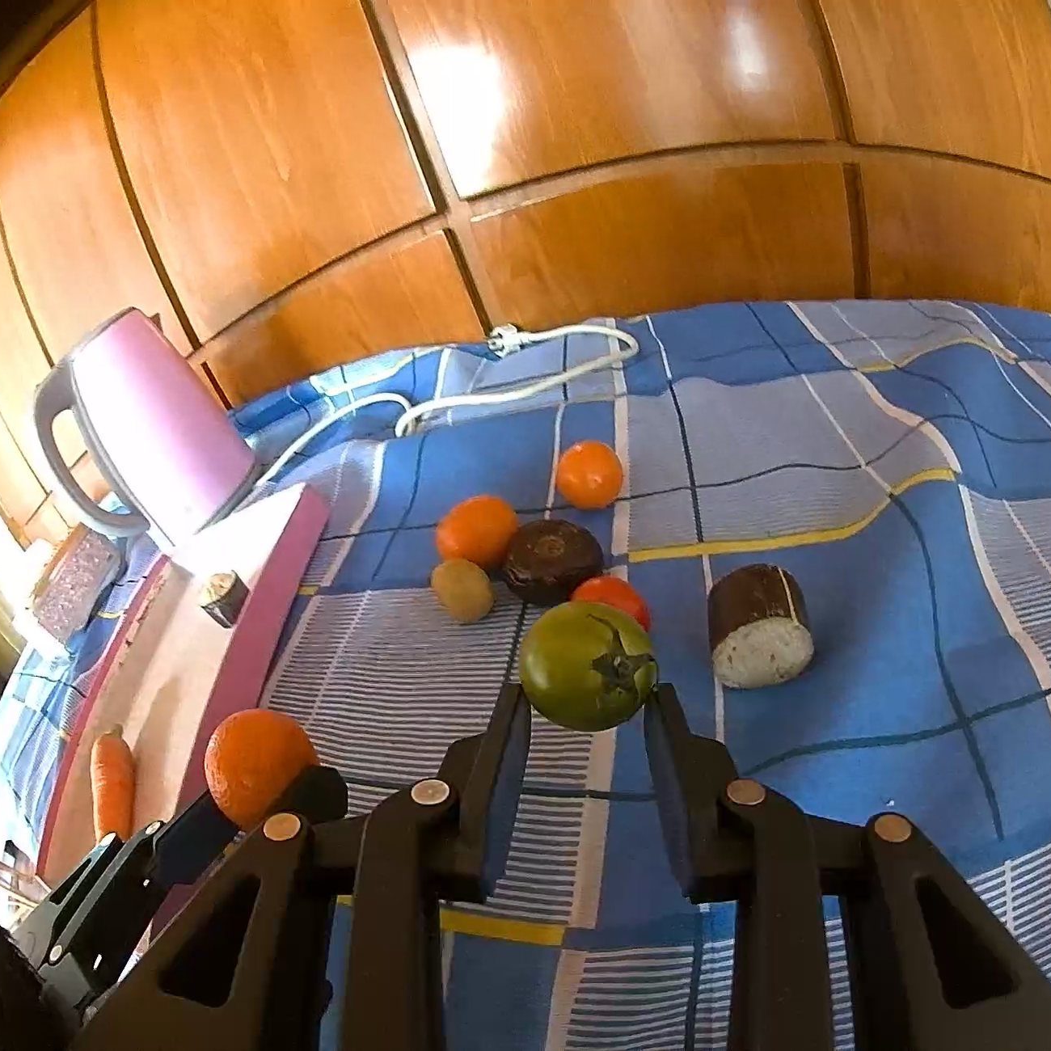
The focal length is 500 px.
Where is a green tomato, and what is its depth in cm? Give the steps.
Location: (589, 669)
Endpoints: (530, 628), (643, 703)
Size in pixels = sqrt((643 - 530)^2 + (703 - 628)^2) = 136 px
Physical size: about 3.2 cm
Distance = focal length * physical size / size in pixels = 500 * 3.2 / 136 = 11.8 cm
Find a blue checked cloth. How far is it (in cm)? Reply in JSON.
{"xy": [1007, 527], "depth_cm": 17.4}
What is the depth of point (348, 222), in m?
0.378
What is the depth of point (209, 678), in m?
0.229
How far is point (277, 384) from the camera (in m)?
0.507
